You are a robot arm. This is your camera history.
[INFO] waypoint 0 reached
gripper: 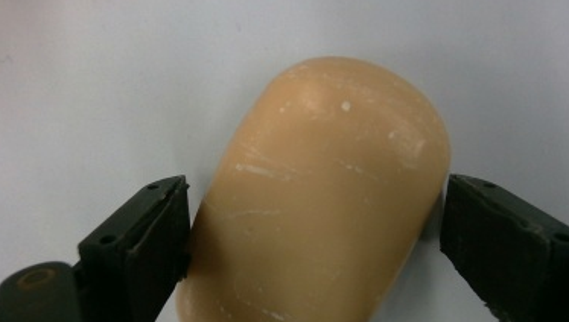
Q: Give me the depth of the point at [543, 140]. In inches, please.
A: 4.2 in
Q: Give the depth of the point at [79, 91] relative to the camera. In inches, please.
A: 4.5 in
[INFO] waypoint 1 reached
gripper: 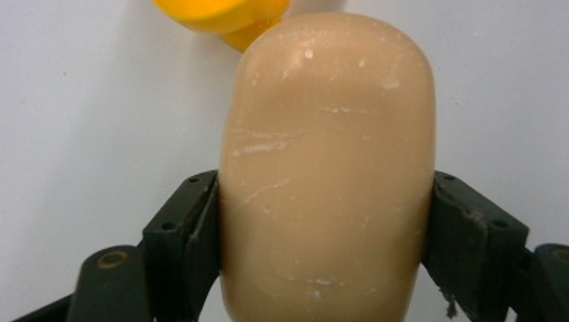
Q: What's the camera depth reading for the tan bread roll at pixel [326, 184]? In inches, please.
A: 3.1 in
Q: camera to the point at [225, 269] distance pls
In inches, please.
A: 3.5 in
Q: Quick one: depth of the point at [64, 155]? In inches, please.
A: 7.4 in
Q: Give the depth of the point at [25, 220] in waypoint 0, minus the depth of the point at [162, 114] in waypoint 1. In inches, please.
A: -2.8 in
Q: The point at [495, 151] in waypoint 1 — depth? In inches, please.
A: 6.7 in
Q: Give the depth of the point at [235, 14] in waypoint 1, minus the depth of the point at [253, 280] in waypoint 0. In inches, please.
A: 1.8 in
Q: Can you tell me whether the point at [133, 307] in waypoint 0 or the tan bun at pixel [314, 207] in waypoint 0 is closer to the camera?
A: The point at [133, 307] in waypoint 0
